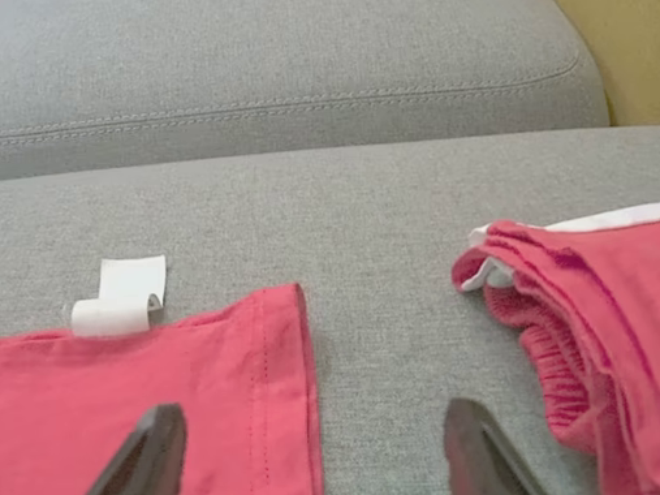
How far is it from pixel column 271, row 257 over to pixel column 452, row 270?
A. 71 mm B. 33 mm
A. 71 mm
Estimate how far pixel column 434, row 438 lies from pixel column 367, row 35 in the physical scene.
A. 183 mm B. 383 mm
B. 383 mm
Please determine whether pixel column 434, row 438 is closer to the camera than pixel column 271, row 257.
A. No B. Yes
B. Yes
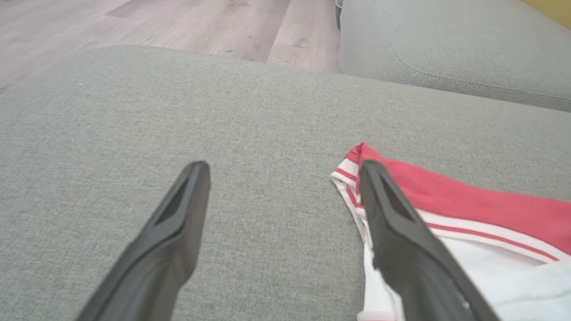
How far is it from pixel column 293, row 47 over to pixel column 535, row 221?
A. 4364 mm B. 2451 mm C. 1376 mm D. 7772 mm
C. 1376 mm
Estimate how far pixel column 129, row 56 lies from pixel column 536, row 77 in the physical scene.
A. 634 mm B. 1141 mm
A. 634 mm
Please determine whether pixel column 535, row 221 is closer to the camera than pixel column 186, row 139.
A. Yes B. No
A. Yes
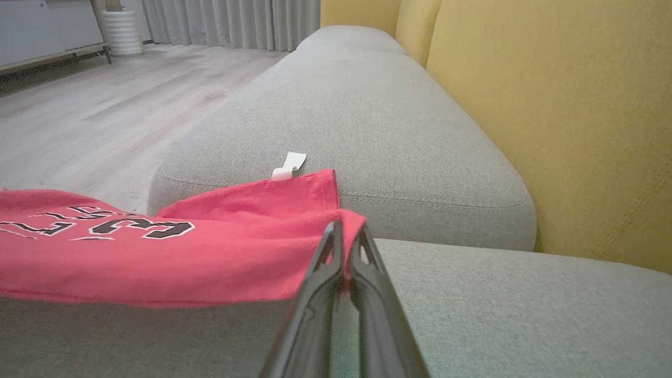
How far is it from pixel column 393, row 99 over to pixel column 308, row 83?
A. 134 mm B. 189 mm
B. 189 mm
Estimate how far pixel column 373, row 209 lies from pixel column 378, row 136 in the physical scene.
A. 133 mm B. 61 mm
A. 133 mm
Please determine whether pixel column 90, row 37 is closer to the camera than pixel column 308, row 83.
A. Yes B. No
B. No
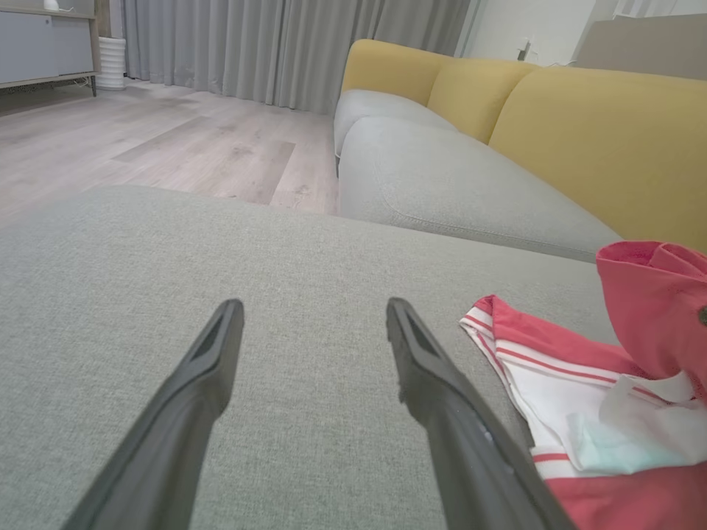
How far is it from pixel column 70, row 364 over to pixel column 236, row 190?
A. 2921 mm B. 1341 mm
B. 1341 mm
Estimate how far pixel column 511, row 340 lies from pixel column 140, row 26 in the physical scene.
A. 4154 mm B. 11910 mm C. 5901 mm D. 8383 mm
A. 4154 mm
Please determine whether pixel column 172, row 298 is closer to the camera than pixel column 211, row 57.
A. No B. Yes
B. Yes
